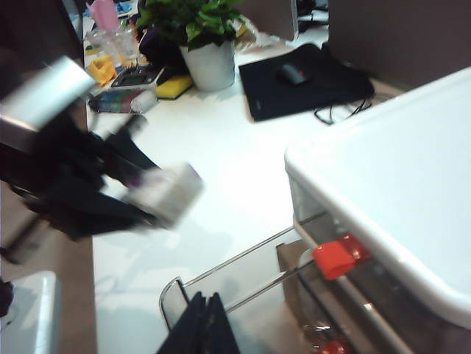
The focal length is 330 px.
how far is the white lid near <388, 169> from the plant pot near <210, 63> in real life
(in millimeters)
Roughly 797mm

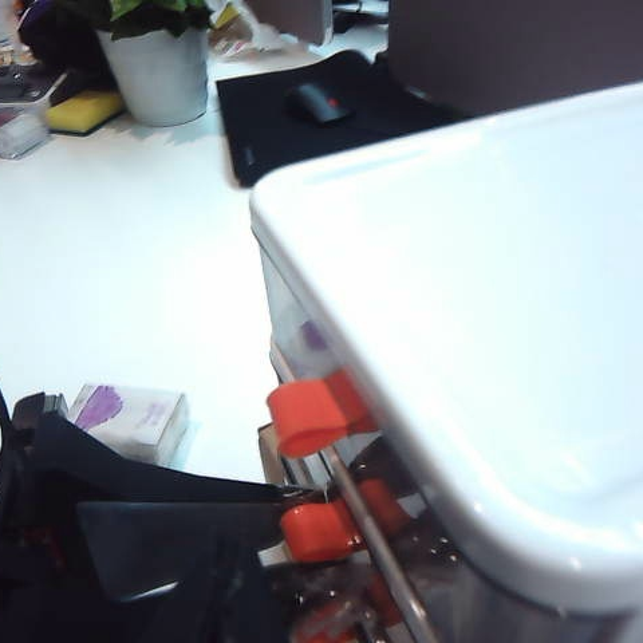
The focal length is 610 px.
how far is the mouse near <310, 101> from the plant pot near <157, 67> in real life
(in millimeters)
Roughly 213mm

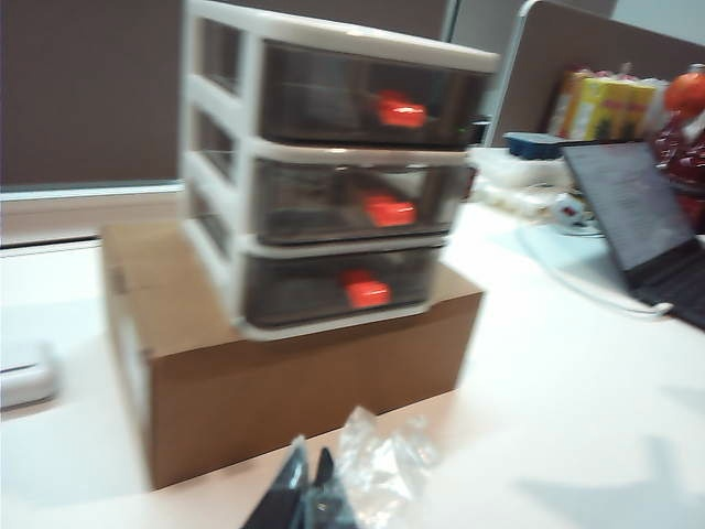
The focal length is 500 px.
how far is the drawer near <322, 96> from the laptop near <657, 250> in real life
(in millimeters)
Roughly 649mm

